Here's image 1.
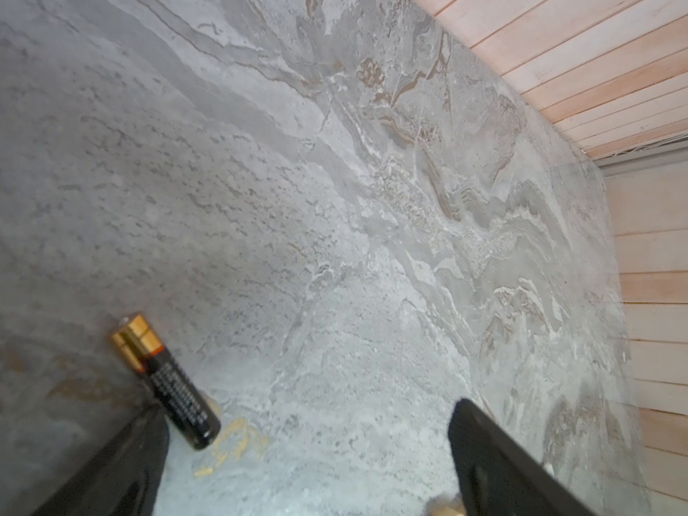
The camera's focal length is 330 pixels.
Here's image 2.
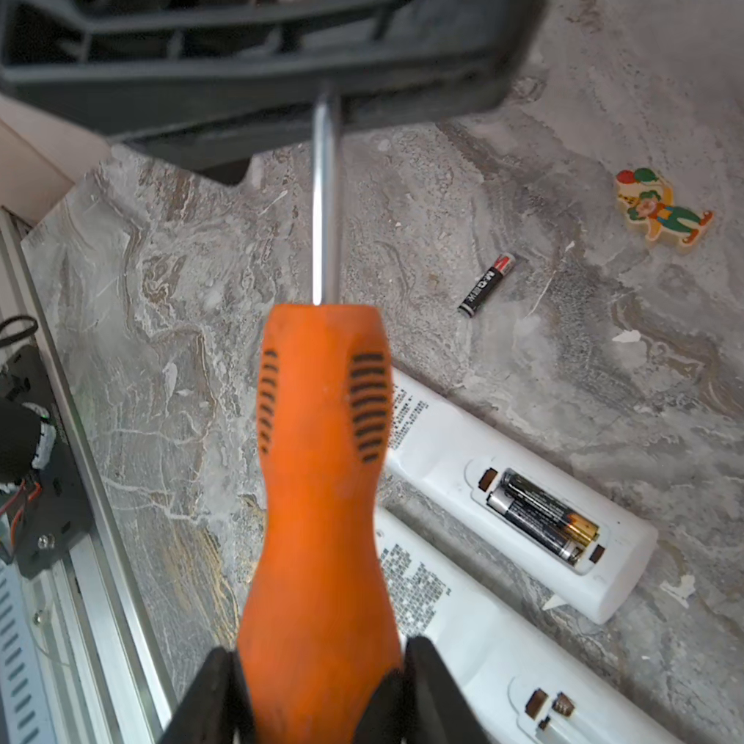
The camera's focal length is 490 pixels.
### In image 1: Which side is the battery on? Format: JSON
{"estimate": "left"}

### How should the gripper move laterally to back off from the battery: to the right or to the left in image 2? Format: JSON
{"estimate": "left"}

